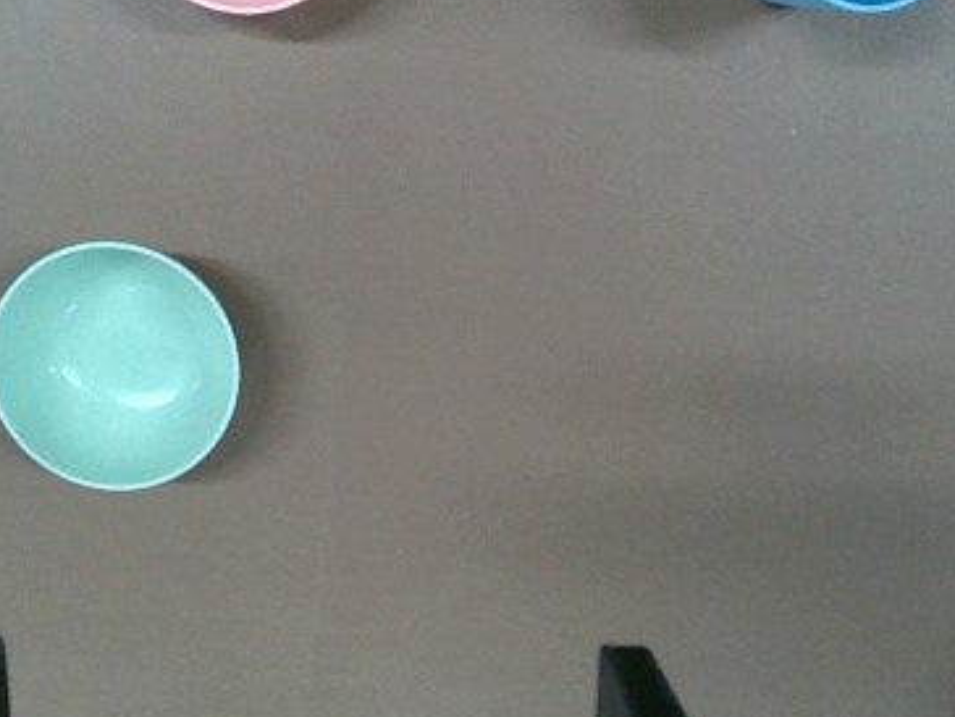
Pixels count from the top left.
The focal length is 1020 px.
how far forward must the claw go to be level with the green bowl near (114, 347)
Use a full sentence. Measured along the approach axis, the fingertips are short of the green bowl near (114, 347) by 16.5 inches.
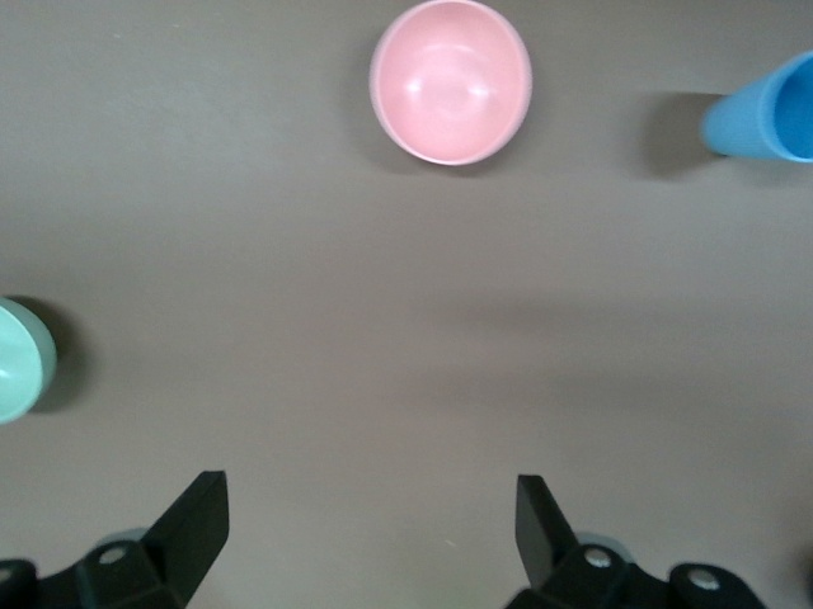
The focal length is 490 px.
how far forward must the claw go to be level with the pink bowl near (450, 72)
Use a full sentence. Measured along the approach axis, the fingertips are short of the pink bowl near (450, 72) by 12.9 inches.
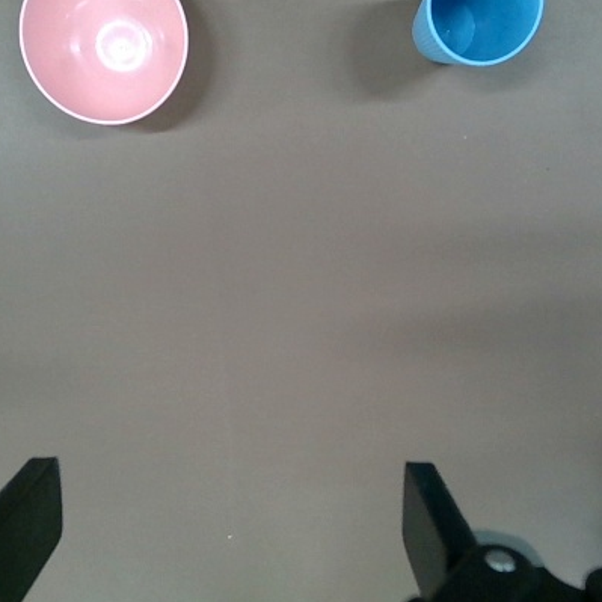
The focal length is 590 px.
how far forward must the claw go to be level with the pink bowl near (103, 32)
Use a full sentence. Measured along the approach axis, the fingertips are short of the pink bowl near (103, 32) by 14.5 inches.
